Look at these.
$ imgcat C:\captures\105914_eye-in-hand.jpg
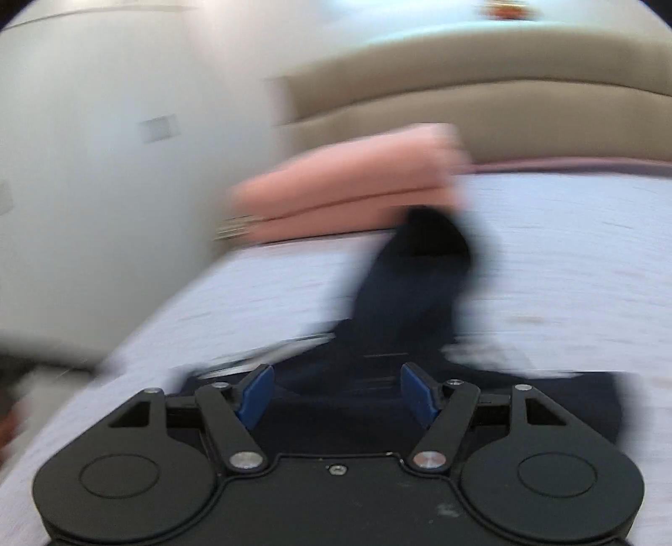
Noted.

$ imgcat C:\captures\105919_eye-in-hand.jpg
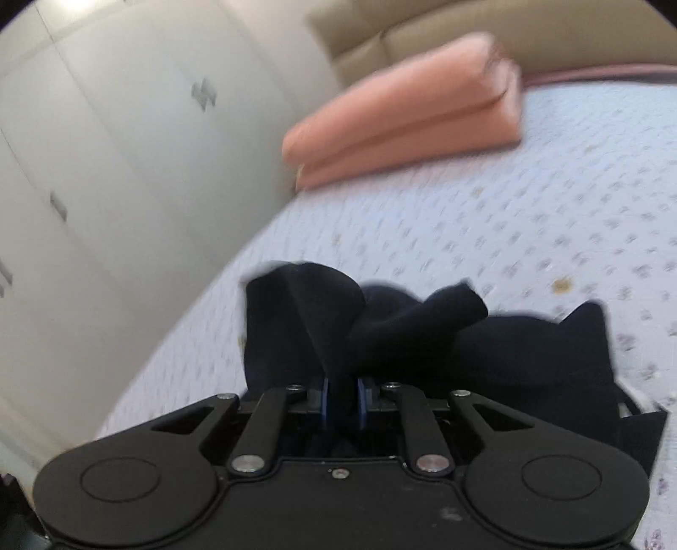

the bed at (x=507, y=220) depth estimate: 369 mm
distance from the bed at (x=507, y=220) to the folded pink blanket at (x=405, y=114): 324 mm
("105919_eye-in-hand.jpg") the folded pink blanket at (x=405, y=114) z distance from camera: 539 mm
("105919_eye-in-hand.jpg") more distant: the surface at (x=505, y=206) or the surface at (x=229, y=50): the surface at (x=229, y=50)
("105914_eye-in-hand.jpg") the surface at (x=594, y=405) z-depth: 176 mm
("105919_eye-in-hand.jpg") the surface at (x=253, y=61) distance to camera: 1322 mm
